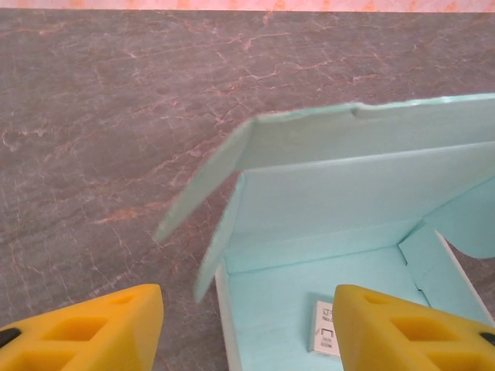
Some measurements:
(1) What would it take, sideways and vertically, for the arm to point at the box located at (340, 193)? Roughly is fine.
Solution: right by 4 centimeters and up by 1 centimeter
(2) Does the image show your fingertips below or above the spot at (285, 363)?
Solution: above
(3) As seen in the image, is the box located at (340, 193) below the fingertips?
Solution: no
